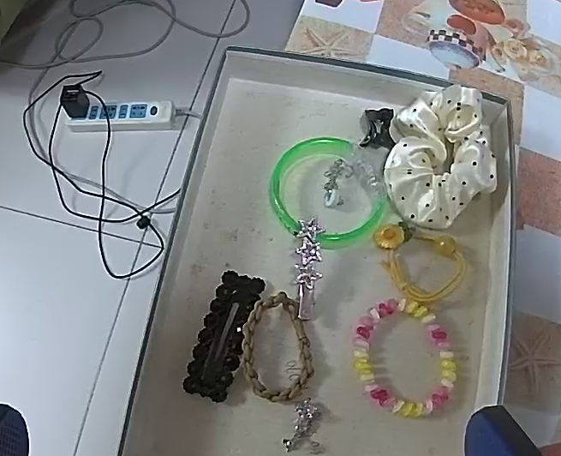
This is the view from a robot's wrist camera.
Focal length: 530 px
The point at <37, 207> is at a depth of 96.4 centimetres.
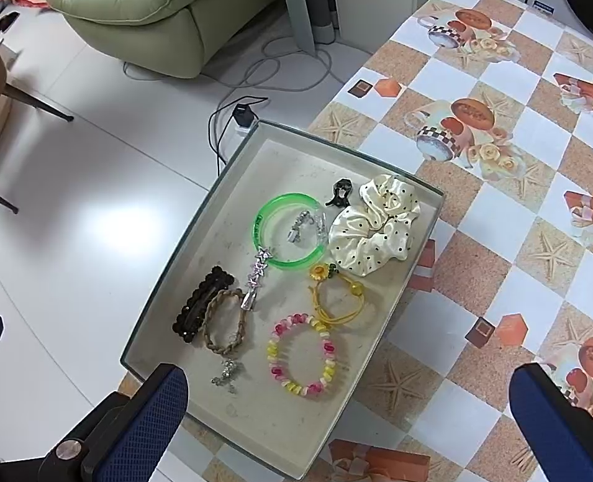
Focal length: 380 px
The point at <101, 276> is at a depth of 109.3 centimetres.
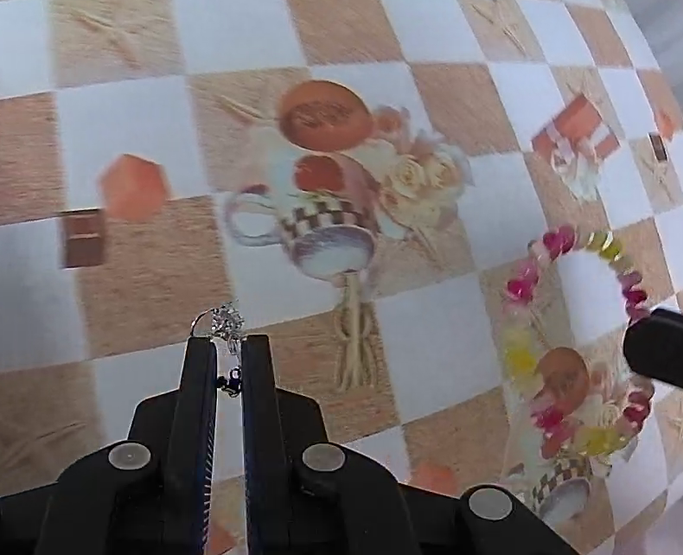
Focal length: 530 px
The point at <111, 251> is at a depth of 21.3 centimetres.
